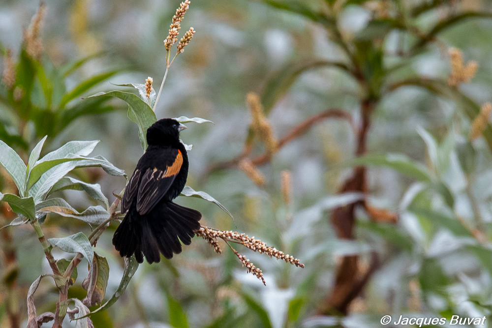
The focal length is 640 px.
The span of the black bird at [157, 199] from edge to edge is 8 centimeters.
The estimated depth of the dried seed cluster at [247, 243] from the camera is 63 centimeters.
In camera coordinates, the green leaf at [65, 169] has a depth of 68 centimeters.
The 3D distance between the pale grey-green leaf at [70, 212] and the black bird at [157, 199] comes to 10 centimeters.
